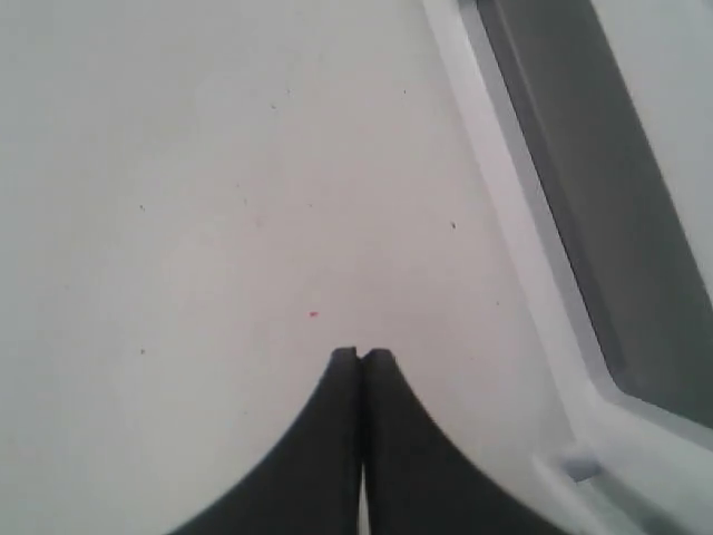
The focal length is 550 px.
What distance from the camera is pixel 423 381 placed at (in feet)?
1.143

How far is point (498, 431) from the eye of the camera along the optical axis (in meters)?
0.344

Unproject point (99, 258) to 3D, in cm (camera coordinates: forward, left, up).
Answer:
(35.9, 16.6, -1.0)

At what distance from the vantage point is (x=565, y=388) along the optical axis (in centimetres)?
34.3

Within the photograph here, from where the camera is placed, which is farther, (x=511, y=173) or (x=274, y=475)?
(x=511, y=173)

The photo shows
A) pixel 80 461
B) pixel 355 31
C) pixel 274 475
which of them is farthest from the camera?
pixel 355 31

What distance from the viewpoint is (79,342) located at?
1.149ft

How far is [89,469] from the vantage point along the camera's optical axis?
0.338 metres

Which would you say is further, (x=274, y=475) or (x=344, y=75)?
(x=344, y=75)

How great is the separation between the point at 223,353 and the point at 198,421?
0.142ft

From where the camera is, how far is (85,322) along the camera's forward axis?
35.2cm

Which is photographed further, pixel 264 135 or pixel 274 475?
pixel 264 135

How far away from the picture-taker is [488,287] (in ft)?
1.177

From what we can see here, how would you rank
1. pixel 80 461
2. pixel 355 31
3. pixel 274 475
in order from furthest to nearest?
pixel 355 31
pixel 80 461
pixel 274 475

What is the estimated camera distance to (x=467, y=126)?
37.6cm

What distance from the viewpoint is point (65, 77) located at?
379mm

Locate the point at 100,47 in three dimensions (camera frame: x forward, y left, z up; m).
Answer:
(0.382, 0.175, 0.135)

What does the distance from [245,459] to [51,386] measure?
0.130m

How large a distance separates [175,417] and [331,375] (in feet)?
0.910

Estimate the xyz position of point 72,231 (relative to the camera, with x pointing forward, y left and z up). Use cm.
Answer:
(36.1, 18.4, 0.7)

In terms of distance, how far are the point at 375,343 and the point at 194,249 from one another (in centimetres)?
13.4

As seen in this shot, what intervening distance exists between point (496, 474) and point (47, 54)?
1.332 feet

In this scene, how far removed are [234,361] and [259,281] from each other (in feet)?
0.173
